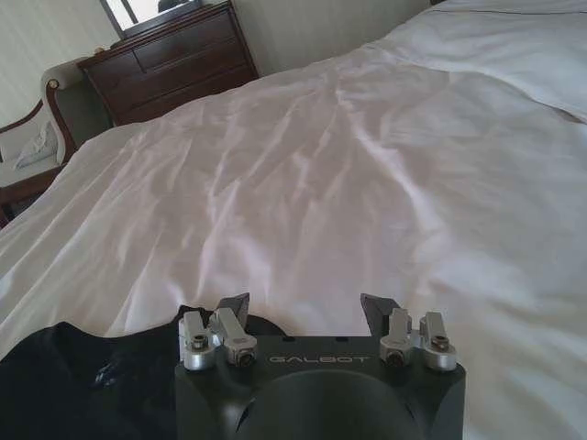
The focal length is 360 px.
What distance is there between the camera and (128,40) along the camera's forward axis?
2.399 metres

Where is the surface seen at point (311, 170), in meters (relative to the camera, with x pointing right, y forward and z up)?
(0.035, 0.565, 0.084)

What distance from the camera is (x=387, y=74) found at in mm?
870

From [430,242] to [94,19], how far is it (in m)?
3.215

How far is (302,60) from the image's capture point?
9.748ft

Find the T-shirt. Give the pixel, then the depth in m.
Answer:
(83,386), 0.364 m

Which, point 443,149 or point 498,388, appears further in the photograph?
point 443,149

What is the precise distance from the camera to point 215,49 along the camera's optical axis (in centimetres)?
246.0

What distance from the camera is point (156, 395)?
0.321 meters

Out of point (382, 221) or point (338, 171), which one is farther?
point (338, 171)

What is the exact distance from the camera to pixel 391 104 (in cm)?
68.7

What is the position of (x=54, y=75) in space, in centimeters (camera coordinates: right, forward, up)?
(-147.7, 223.7, 93.2)

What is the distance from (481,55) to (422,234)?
0.448m

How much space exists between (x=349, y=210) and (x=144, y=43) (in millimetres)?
2516

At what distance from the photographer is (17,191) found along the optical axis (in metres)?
1.365

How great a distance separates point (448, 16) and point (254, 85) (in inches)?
23.21

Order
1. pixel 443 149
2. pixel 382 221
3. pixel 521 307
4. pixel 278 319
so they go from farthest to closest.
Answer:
pixel 443 149, pixel 382 221, pixel 278 319, pixel 521 307

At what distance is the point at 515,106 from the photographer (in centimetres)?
49.6
